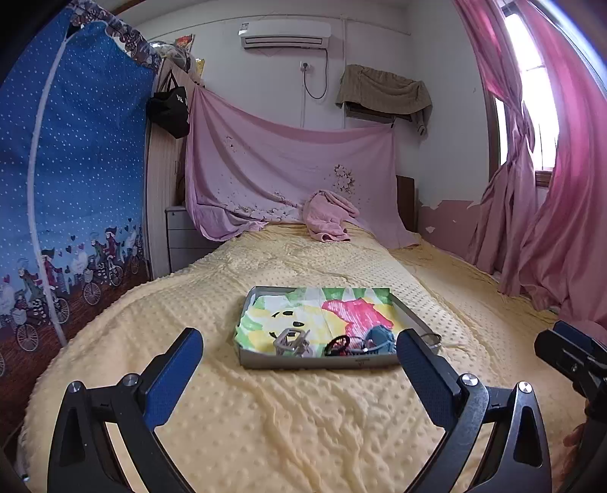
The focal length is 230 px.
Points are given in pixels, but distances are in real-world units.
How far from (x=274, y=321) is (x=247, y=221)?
104.2 centimetres

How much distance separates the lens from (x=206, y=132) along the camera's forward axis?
4.830ft

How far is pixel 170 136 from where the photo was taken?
48.26 inches

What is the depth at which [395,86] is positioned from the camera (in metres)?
1.441

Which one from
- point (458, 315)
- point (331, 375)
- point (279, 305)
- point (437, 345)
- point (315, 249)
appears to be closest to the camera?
point (331, 375)

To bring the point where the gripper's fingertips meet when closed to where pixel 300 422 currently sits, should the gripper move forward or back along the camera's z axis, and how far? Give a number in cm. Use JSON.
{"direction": "forward", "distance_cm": 10.1}

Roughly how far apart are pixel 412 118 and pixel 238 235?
1.744 meters

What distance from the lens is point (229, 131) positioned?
154.2 cm

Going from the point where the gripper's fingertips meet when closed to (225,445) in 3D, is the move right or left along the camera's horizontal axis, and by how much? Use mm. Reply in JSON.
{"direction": "left", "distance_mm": 80}

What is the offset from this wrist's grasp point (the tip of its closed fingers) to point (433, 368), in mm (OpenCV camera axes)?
(50, 4, -59)

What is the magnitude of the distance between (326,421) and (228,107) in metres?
2.037

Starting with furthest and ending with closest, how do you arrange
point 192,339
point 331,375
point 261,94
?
point 261,94, point 331,375, point 192,339

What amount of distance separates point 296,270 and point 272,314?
0.301m

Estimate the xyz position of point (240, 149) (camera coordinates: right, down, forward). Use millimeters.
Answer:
(-449, -868, 1574)

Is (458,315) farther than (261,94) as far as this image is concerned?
No

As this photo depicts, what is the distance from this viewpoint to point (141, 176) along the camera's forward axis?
37.91 inches

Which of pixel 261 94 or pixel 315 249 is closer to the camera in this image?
pixel 315 249

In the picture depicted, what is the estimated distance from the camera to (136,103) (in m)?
0.748

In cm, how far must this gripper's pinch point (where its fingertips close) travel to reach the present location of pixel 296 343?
22.9

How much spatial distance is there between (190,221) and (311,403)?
1428 millimetres

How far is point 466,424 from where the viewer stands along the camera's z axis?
0.042 metres

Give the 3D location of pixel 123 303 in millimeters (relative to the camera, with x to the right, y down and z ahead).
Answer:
(-370, 82, 380)

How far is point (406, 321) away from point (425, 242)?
4.063 ft

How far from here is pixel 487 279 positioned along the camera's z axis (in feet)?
2.811

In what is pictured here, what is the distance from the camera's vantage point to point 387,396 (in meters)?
0.268

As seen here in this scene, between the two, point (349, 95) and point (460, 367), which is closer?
point (460, 367)

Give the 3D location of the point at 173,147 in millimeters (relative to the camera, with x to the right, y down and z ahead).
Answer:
(-883, -818, 1307)
